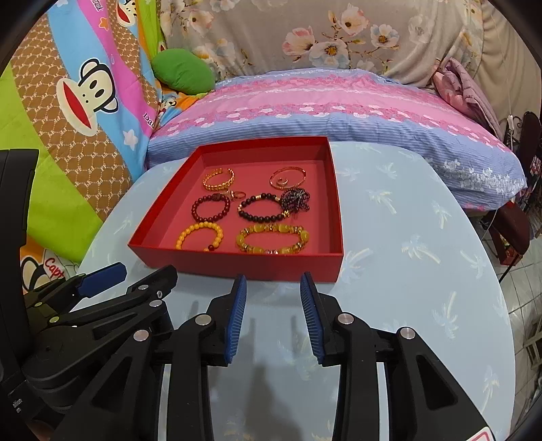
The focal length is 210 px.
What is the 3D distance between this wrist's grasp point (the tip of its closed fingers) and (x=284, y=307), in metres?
0.078

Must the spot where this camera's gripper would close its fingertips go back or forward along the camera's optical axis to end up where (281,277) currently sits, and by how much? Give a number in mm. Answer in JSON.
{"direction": "forward", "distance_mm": 77}

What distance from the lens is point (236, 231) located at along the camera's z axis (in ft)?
0.887

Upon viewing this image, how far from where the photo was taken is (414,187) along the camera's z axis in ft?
0.928

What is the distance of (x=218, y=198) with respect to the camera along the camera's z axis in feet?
1.035

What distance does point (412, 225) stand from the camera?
0.769 ft

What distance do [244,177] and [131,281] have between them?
0.247 meters

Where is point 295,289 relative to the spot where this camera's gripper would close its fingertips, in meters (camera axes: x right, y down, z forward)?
(0.023, 0.025, 0.077)

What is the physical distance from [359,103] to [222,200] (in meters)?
0.505

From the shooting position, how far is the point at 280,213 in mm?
281

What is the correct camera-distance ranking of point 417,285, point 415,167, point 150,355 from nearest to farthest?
point 150,355 → point 417,285 → point 415,167

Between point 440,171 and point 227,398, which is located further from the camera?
point 440,171

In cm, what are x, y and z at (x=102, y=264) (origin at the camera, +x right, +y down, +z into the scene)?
(-28.5, 6.0, 26.4)

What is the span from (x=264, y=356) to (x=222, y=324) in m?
0.117

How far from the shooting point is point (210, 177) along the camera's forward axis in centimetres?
36.9

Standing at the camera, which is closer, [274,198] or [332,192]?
[332,192]

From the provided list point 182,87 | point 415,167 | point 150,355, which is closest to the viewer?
point 150,355

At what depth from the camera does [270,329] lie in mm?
182

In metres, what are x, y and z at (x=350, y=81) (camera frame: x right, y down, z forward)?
(0.354, -0.660, 0.731)

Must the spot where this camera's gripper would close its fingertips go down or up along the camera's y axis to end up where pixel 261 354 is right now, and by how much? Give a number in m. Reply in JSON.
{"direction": "down", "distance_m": 0.078}

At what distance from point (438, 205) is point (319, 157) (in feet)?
0.732

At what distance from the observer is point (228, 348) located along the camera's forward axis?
0.218ft

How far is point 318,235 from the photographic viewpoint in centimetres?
24.6

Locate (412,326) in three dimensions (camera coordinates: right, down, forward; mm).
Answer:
(138, 96, 155)

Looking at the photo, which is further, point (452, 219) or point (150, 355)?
point (452, 219)

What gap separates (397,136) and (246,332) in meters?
0.495

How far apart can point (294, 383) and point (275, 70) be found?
1295 mm
